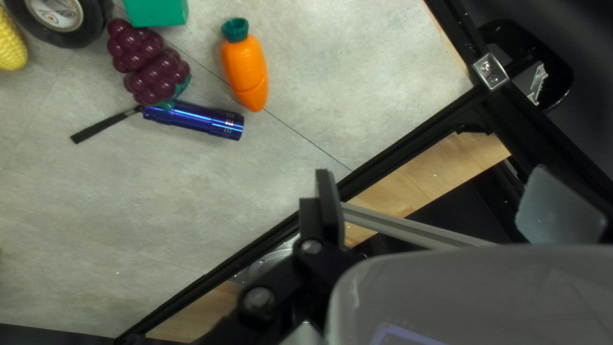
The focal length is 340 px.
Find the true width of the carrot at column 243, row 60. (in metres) 0.033 m
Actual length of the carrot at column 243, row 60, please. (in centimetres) 7.8 cm
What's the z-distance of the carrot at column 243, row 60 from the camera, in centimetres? 26.6 cm
